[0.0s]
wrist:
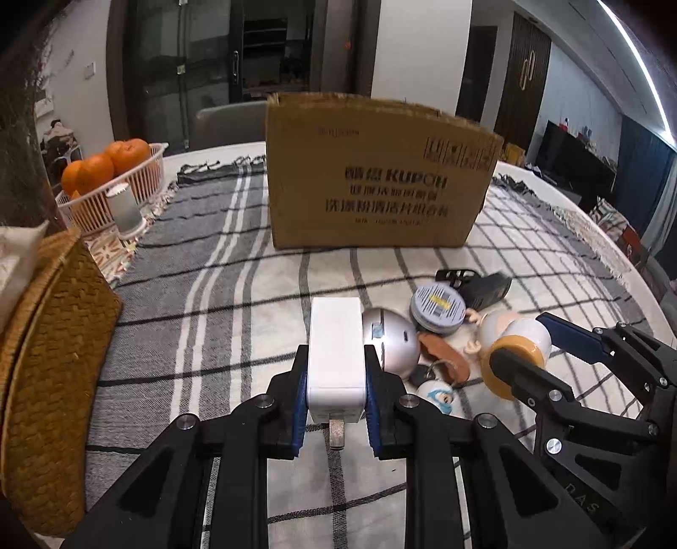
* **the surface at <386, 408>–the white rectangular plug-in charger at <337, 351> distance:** 33 millimeters
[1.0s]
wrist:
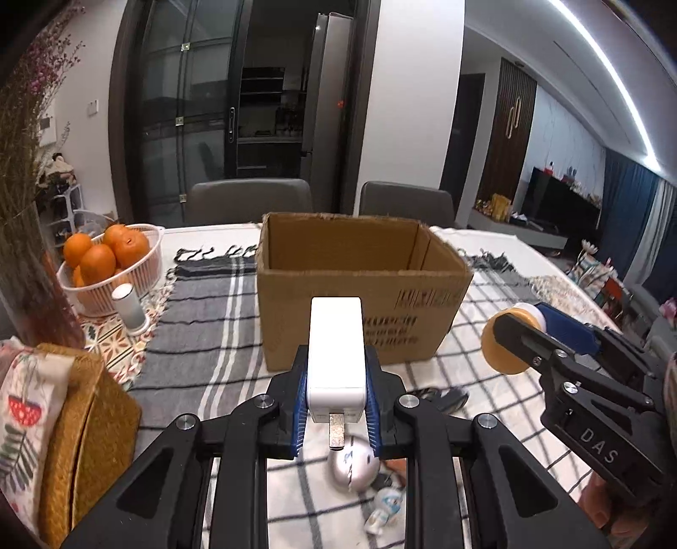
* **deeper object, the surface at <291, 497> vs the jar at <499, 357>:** the surface at <291, 497>
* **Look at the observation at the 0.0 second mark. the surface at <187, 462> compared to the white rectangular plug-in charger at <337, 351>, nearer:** the surface at <187, 462>
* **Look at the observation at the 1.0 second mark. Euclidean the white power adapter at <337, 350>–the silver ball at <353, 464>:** 169 millimeters
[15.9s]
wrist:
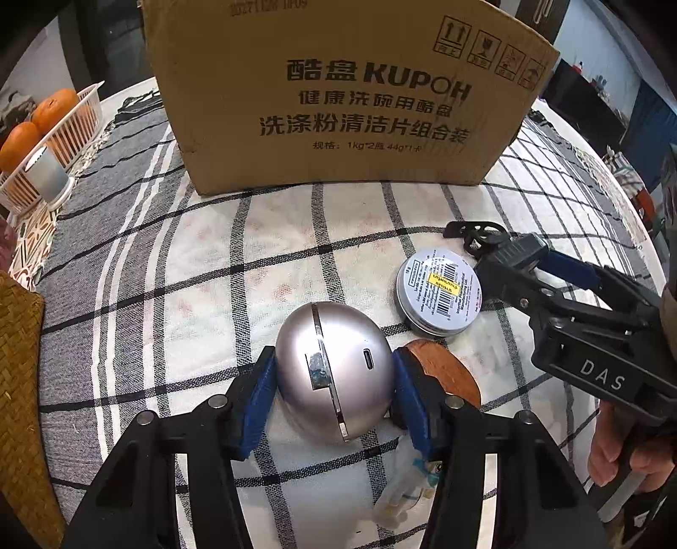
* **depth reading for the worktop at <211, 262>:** 142 millimeters
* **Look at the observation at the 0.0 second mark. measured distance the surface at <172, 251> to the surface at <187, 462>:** 277 millimeters
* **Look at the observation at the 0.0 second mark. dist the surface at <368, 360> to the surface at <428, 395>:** 74 millimeters
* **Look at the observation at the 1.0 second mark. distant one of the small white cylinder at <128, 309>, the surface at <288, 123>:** the surface at <288, 123>
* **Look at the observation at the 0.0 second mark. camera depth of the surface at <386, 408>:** 76 millimeters
